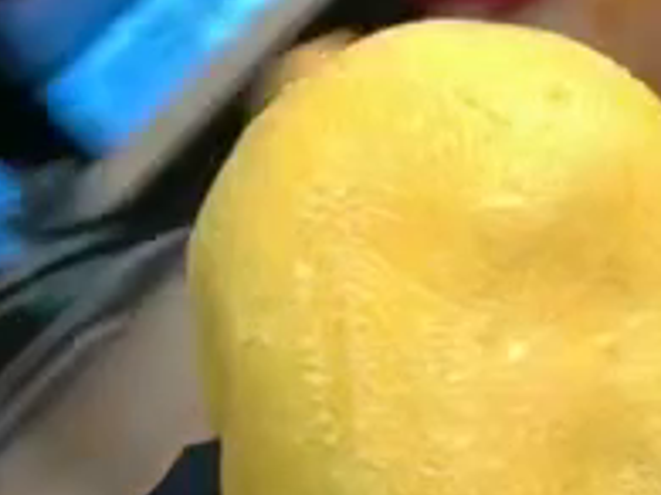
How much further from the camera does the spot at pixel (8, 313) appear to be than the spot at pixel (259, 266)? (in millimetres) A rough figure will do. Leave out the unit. 517
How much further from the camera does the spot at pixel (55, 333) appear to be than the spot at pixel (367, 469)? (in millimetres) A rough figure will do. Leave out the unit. 520
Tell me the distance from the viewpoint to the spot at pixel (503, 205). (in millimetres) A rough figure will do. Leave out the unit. 80
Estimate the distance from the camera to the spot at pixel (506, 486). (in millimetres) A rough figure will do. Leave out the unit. 76
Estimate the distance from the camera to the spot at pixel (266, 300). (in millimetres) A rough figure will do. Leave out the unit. 82
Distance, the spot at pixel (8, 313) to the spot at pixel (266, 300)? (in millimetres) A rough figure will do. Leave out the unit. 546
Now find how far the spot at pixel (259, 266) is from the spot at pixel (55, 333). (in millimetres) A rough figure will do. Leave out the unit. 535
